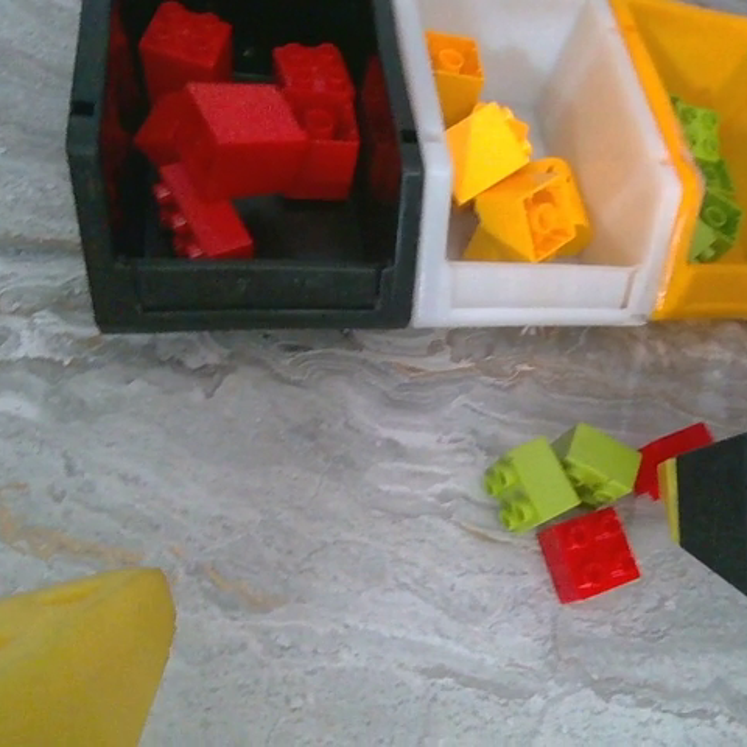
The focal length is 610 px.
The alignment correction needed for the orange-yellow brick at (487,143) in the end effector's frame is 6 mm right and 47 mm up.
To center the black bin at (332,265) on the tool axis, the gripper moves 57 mm left and 5 mm up.
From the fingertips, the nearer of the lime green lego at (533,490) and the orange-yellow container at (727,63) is the lime green lego.
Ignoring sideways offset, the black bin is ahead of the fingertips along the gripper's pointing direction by 171 mm.
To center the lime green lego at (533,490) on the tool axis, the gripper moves 24 mm right and 76 mm down.
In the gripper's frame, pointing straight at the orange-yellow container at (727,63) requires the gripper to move up.
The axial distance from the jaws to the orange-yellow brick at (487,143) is 228 mm.
